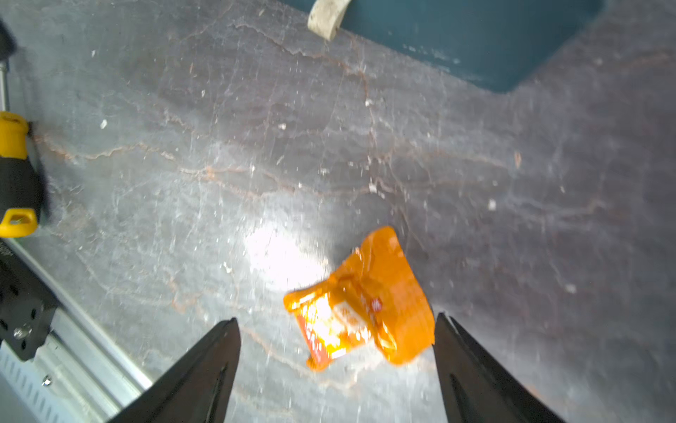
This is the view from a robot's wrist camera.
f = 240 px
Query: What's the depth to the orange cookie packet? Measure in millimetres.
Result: 133
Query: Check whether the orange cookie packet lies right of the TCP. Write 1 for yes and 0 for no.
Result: 1
